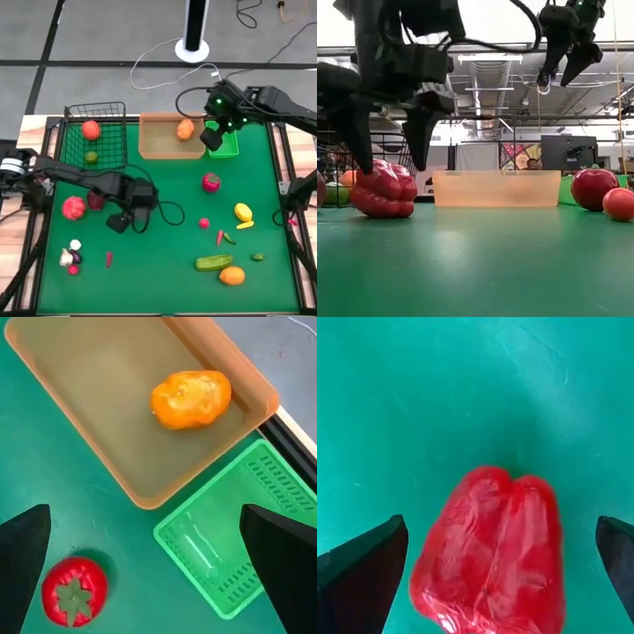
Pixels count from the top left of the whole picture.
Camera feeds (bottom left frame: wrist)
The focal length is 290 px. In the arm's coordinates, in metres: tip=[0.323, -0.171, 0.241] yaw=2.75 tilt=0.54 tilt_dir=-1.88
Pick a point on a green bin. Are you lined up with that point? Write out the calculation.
Green bin: pixel (215, 526)
Where the gripper would land: (144, 522)
Offset right in the image ≈ 0.083 m
Offset up in the image ≈ -0.005 m
Image right, in the arm's axes = (cos(yaw), sin(yaw)) = (cos(2.75), sin(2.75)) = (-0.924, 0.382)
Image up, in the arm's axes = (-sin(yaw), cos(yaw)) = (-0.382, -0.924)
Move = offset right · image right + offset up · image up = 0.083 · (-0.924, 0.382) + (-0.005) · (-0.382, -0.924) = (-0.075, 0.036) m
Goal = tip + move = (0.323, -0.171) + (-0.075, 0.036) = (0.248, -0.135) m
Length of the move = √((-0.075)² + 0.036²) = 0.083 m
Lined up (within 0.02 m)? 0.083 ≥ 0.02, so no
